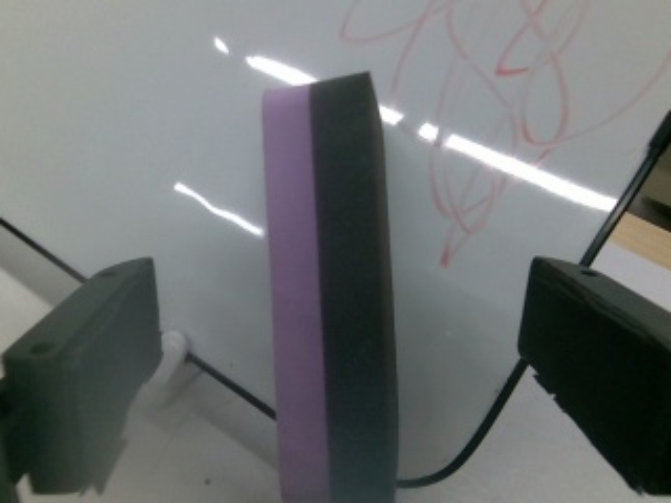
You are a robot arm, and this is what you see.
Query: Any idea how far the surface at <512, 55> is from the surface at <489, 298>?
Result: 7.9 cm
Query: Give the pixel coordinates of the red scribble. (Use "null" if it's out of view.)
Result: <508, 95>
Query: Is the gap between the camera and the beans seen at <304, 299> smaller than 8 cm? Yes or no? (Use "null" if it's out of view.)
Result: null
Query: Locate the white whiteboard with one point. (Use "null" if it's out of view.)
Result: <68, 107>
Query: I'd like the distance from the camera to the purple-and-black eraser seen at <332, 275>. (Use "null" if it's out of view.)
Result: 10.5 cm
